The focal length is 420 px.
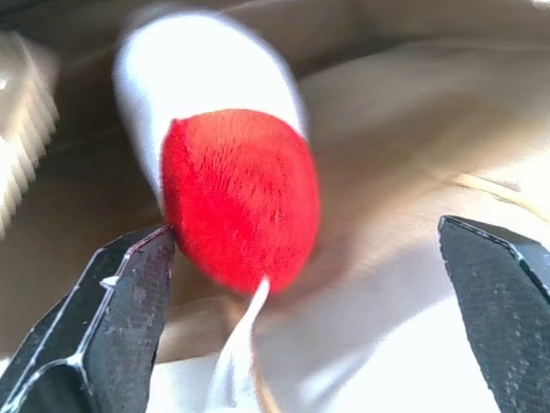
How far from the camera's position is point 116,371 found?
68 millimetres

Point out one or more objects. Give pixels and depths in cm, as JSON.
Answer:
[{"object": "white plush toy", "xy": [221, 146], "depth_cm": 9.3}]

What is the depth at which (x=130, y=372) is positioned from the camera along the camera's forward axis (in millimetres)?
73

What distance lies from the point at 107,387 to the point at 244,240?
41 millimetres

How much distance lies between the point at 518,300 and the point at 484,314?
0.014m

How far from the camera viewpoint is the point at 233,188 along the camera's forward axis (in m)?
0.092

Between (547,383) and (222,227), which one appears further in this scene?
(222,227)

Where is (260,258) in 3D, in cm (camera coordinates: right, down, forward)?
(-0.3, 1.2, 9.6)

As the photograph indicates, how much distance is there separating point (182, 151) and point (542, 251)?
75mm

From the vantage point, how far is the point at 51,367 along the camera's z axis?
5.7 centimetres

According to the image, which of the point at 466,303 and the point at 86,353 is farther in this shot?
the point at 466,303

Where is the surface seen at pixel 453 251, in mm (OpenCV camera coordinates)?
(42, 11, 99)

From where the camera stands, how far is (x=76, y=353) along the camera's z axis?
58 mm

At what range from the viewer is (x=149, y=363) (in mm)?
84

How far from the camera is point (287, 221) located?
0.098 m

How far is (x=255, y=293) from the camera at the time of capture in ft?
0.316
